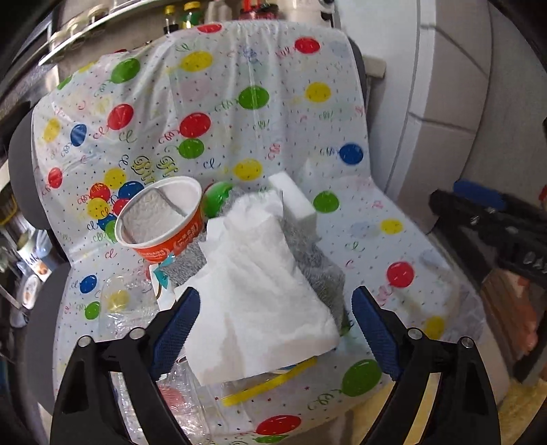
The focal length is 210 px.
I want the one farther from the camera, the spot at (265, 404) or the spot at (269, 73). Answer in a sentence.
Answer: That's the spot at (269, 73).
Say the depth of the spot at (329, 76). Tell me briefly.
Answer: Depth: 30.4 centimetres.
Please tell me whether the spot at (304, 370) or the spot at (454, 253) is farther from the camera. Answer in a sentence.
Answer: The more distant is the spot at (454, 253).
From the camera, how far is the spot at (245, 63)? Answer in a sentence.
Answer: That's 26.2 centimetres.
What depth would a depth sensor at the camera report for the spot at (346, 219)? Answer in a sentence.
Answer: I'd say 35.4 centimetres.
